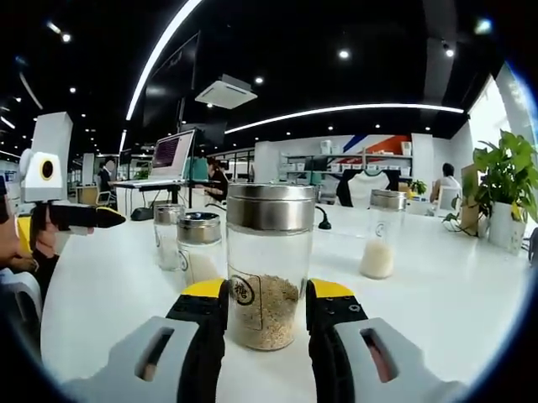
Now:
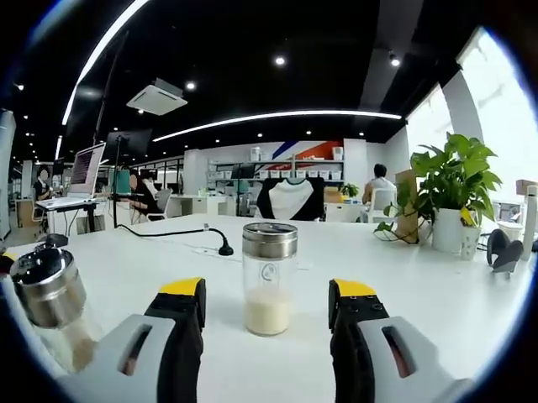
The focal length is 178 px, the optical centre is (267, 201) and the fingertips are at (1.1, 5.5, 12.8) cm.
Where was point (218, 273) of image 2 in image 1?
[319, 243]
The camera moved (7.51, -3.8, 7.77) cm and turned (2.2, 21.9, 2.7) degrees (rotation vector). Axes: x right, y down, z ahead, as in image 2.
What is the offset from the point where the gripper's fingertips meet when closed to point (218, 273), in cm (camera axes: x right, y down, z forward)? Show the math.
Same point in image 1: (319, 243)
Lens distortion: too large to triangulate
Depth ≈ 30.8 cm
Right of the camera ≈ -9.2 cm
Down from the camera ≈ 13.6 cm
Offset = (right, down, depth) - fingertips = (-9.2, 13.6, 30.8) - (1.1, 5.5, 12.8) = (-10.3, 8.1, 18.0) cm
Between the fingers? no
